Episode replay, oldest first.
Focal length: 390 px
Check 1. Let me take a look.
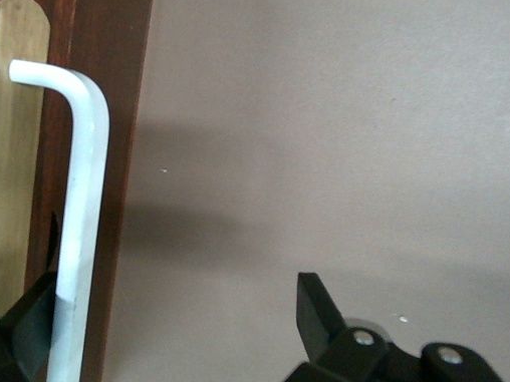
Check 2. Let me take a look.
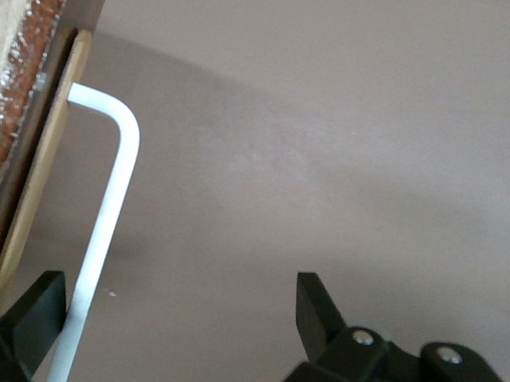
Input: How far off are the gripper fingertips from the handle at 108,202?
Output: 5.5 cm
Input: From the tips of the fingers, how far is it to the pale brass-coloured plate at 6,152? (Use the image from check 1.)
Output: 8.9 cm
